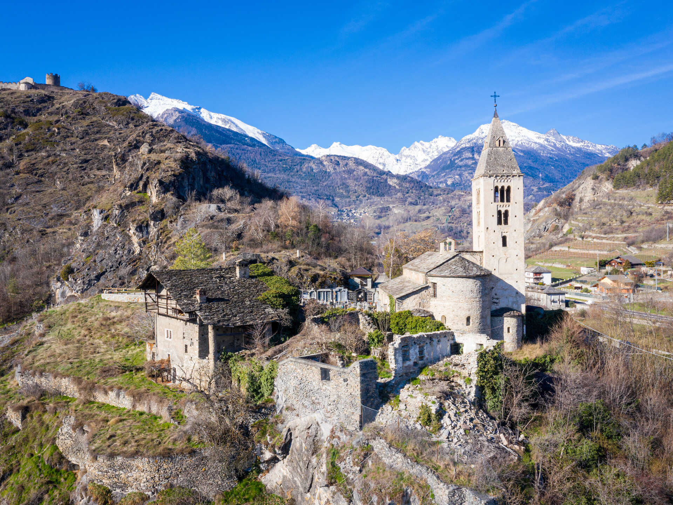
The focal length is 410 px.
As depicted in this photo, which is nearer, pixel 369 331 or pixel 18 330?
pixel 369 331

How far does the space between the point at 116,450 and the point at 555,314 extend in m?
36.5

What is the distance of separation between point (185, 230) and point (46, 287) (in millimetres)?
30256

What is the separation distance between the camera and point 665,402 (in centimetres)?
2430

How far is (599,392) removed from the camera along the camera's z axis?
23219mm

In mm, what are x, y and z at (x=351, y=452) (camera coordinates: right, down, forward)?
(610, 8404, 17188)

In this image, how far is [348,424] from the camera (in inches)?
705

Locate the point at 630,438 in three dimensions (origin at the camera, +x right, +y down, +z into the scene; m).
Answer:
(14.73, 9.32, 20.56)

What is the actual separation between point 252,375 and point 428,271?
15838mm

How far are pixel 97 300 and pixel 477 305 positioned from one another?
41.5m

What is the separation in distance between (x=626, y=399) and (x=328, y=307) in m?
19.5

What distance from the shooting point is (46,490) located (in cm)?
2342

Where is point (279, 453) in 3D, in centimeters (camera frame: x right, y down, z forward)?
(-272, 961, 1959)

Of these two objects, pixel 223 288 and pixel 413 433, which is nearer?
pixel 413 433

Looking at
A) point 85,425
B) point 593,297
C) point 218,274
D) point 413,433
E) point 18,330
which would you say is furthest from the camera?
point 593,297

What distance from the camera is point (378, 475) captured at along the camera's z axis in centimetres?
1599

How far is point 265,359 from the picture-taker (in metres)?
23.0

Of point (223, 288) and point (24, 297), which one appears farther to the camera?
point (24, 297)

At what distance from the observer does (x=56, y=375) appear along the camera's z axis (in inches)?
1196

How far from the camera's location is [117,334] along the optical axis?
37812 millimetres

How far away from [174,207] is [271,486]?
212 feet

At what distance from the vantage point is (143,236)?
73.2 m

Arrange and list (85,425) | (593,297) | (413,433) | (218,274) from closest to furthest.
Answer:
(413,433)
(85,425)
(218,274)
(593,297)
